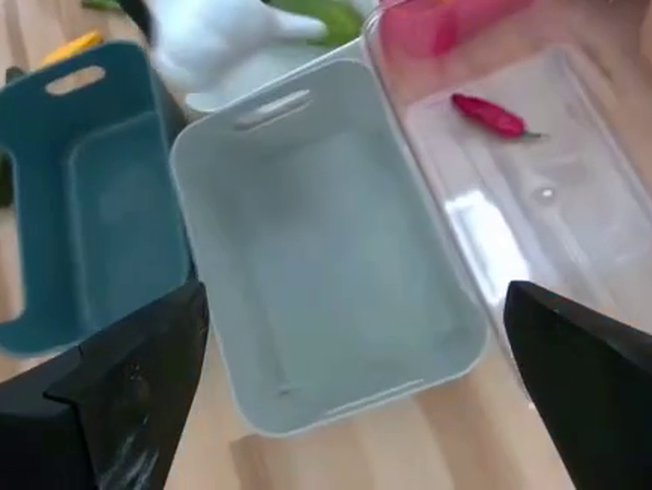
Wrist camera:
Expressed in the hand's own frame, the displacement to the red chili @ column 505, row 124 is 12 cm right, 0 cm up and 24 cm forward.
